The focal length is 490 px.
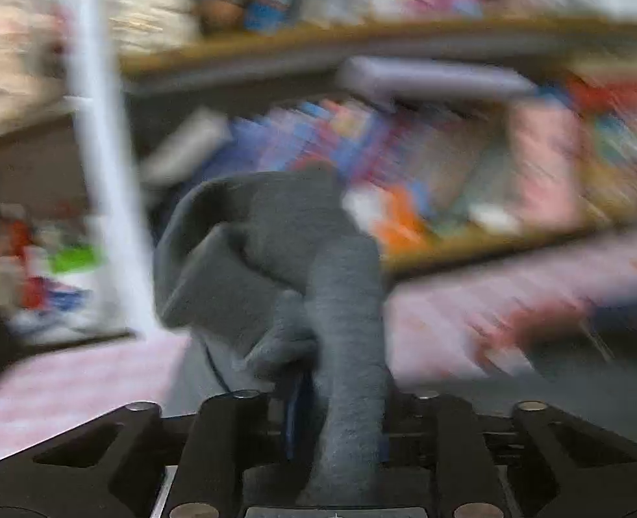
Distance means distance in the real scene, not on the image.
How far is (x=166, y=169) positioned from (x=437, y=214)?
360 mm

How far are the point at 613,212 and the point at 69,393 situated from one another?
28.86 inches

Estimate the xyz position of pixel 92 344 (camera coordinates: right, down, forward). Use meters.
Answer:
(-0.260, 0.097, 0.509)

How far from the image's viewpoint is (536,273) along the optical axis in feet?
1.630

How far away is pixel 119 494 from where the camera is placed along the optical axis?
68mm

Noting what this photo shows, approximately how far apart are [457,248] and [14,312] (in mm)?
620

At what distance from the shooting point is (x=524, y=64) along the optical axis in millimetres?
680

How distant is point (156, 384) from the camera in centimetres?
39.7

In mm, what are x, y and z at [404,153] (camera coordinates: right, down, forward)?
(115, -142, 632)

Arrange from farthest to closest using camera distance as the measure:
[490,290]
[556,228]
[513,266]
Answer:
1. [556,228]
2. [513,266]
3. [490,290]

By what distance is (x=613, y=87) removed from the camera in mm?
653

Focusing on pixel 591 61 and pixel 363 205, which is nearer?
pixel 363 205

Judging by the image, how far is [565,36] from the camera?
63.8 cm

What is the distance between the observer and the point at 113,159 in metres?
0.497

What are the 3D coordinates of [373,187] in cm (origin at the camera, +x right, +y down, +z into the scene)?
(6.7, -8.7, 58.5)

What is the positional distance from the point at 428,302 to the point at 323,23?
0.357m

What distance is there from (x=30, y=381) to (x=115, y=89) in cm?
33.0

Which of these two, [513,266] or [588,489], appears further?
[513,266]

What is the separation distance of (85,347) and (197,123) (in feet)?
0.960

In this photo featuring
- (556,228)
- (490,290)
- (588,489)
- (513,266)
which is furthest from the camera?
(556,228)

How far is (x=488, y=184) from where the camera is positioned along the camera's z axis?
0.658 meters

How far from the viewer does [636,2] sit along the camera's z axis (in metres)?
0.544

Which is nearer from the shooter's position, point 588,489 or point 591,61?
point 588,489
